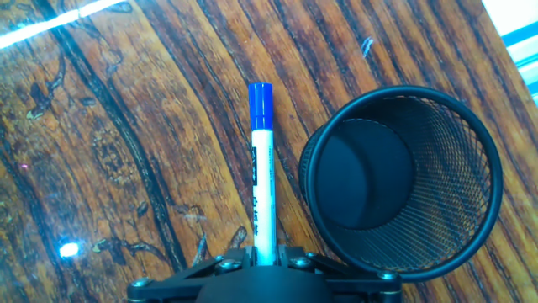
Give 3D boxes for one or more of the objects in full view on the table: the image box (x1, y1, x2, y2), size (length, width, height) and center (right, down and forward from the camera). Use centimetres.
black mesh pen holder: [299, 87, 503, 282]; [8.7, 8.7, 9.8]; [6.2, 1.6, 22.2] cm

